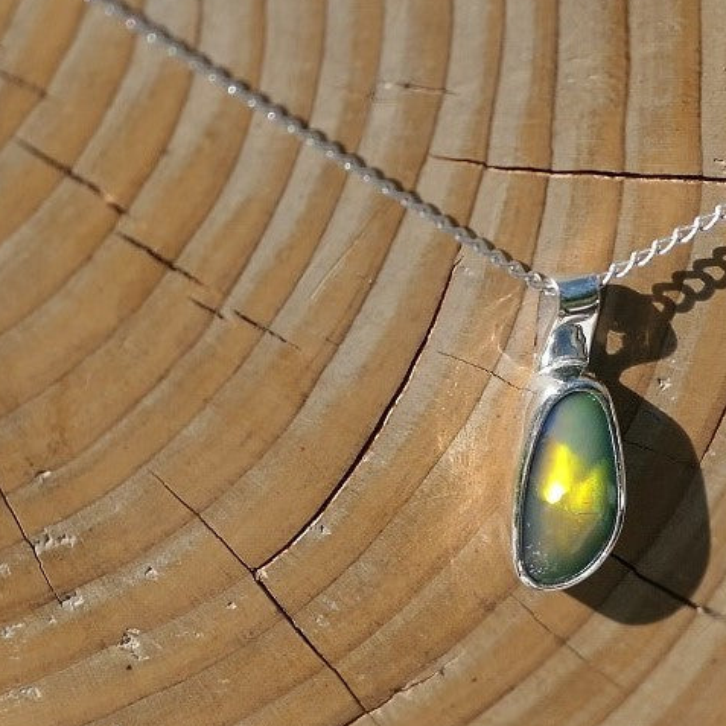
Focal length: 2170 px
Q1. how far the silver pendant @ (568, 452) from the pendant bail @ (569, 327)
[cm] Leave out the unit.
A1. 0.9

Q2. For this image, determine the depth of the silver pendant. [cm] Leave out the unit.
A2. 15.3

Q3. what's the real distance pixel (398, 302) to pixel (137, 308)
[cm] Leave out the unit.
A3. 1.9

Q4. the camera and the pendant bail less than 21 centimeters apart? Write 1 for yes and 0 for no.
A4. 1

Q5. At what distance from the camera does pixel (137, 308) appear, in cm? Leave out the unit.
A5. 15.6

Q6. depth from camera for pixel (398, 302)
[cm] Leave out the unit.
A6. 15.4

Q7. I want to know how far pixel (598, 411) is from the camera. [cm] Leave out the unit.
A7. 15.3

